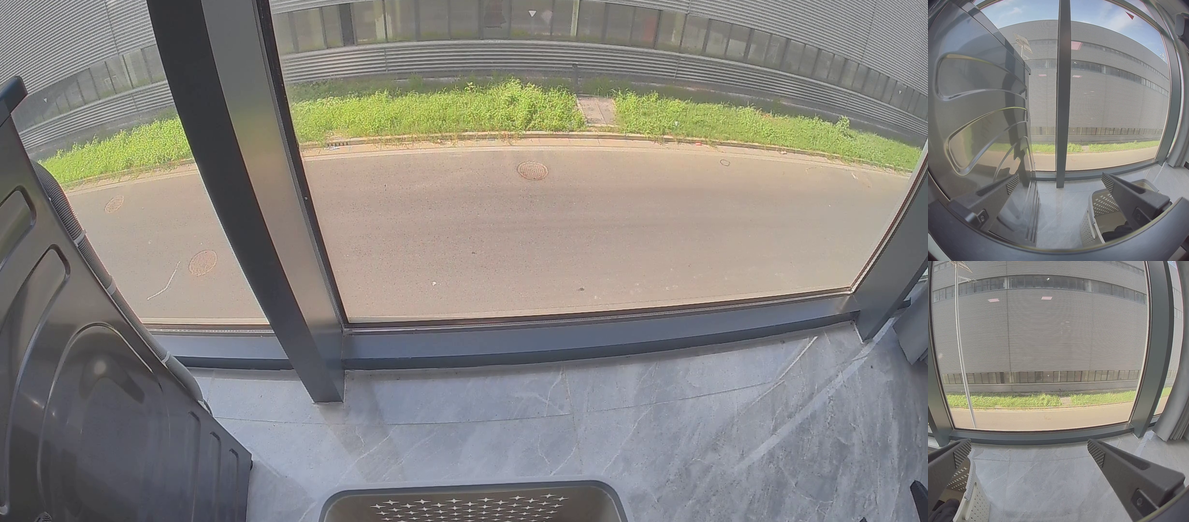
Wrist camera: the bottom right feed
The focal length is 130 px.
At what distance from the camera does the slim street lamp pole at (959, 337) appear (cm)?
Roughly 51.0 cm from the viewpoint.
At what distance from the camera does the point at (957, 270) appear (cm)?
Roughly 33.8 cm from the viewpoint.
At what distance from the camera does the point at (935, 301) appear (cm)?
Roughly 37.0 cm from the viewpoint.
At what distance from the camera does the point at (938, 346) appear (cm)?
Roughly 49.0 cm from the viewpoint.
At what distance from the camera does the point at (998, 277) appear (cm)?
Roughly 43.7 cm from the viewpoint.
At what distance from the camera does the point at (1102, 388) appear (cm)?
Roughly 87.5 cm from the viewpoint.
